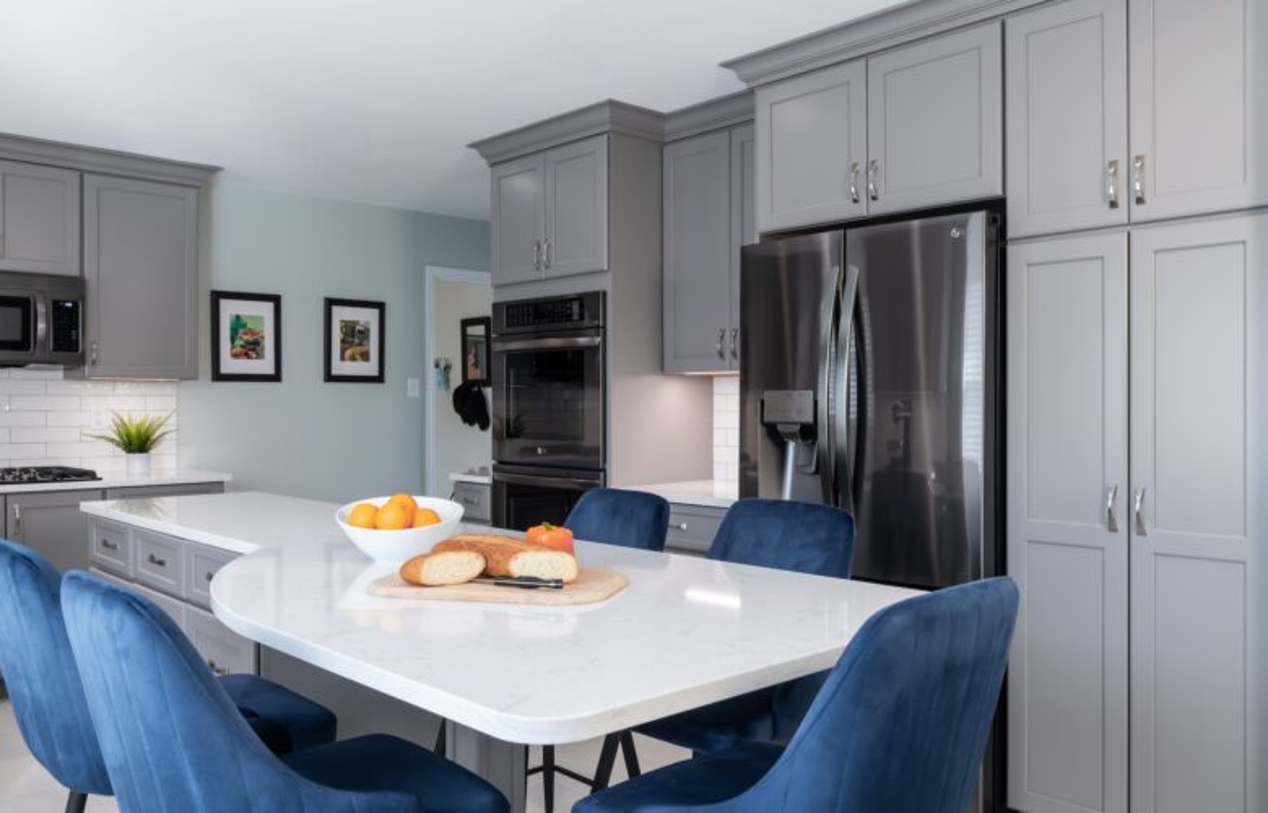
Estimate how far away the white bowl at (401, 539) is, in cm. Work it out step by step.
Edge pixels: (334, 519), (463, 516)
Physical size ≈ 26.0 cm
Apparent size = √((463 − 334)² + (519 − 516)²) = 129 px
Focal length ≈ 990 px
Depth = focal length × physical size / apparent size = 990 × 26.0 / 129 = 199.5 cm
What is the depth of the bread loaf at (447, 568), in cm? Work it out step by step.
Edge pixels: (398, 570), (485, 568)
Physical size ≈ 15.1 cm
Apparent size = √((485 − 398)² + (570 − 568)²) = 87 px
Depth = focal length × physical size / apparent size = 990 × 15.1 / 87 = 171.8 cm
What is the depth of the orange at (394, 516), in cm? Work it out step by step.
Edge pixels: (375, 516), (414, 516)
Physical size ≈ 7.8 cm
Apparent size = 414 − 375 = 39 px
Depth = focal length × physical size / apparent size = 990 × 7.8 / 39 = 198.0 cm
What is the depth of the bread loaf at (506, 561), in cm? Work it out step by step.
Edge pixels: (434, 549), (577, 565)
Physical size ≈ 25.6 cm
Apparent size = √((577 − 434)² + (565 − 549)²) = 144 px
Depth = focal length × physical size / apparent size = 990 × 25.6 / 144 = 176.0 cm
